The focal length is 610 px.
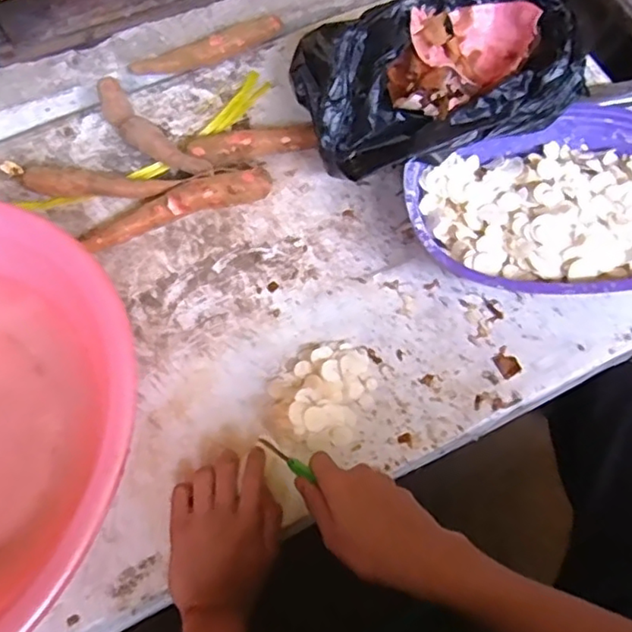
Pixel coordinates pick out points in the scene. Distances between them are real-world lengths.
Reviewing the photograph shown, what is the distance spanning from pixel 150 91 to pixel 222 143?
15.7 cm

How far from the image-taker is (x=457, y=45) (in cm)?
63.6

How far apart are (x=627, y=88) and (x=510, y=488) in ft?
2.183

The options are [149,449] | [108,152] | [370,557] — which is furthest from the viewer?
[108,152]

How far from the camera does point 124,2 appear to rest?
4.985 feet

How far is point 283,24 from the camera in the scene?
0.766 m

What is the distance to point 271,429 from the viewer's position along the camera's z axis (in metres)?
0.579

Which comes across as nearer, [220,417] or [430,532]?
[430,532]

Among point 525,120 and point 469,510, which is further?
point 469,510

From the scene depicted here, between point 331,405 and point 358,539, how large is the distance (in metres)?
0.143

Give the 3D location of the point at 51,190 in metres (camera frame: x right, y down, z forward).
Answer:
(-0.302, -0.144, 0.674)

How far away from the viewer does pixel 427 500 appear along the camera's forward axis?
1.092 meters

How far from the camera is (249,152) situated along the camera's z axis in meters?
0.679

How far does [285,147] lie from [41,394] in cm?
37.1

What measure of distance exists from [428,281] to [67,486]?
1.320 ft

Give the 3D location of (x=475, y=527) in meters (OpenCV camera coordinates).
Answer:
(0.274, 0.364, 1.081)

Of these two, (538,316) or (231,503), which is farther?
(538,316)

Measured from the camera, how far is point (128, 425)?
0.476 m

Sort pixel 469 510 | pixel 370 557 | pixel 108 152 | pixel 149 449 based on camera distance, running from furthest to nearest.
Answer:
pixel 469 510 > pixel 108 152 > pixel 149 449 > pixel 370 557

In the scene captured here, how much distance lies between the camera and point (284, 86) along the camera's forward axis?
74.3 centimetres

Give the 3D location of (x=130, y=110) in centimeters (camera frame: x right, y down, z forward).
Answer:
(-22.5, -24.8, 71.0)

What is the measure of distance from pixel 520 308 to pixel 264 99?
1.295 ft

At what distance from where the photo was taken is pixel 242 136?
2.209 ft
